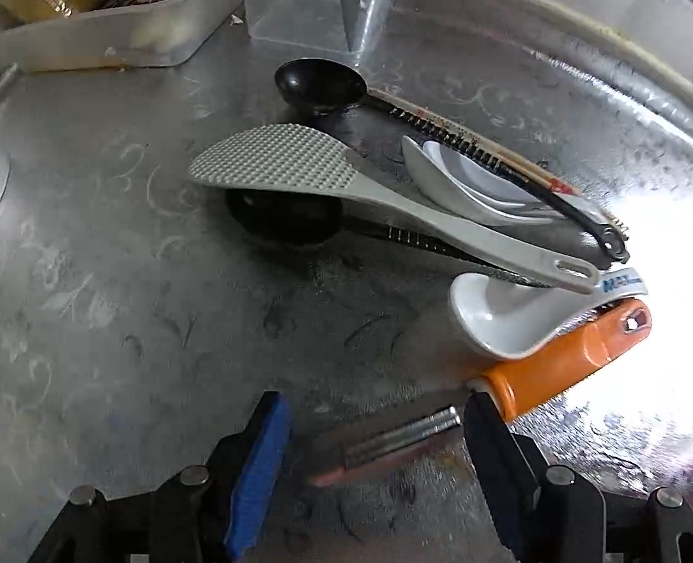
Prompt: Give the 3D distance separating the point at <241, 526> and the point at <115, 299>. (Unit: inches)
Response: 4.8

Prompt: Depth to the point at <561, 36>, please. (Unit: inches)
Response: 9.4

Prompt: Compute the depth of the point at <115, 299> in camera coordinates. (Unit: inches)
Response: 5.9

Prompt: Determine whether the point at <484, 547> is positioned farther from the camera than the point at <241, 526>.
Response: yep

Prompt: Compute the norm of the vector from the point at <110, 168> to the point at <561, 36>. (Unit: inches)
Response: 13.2

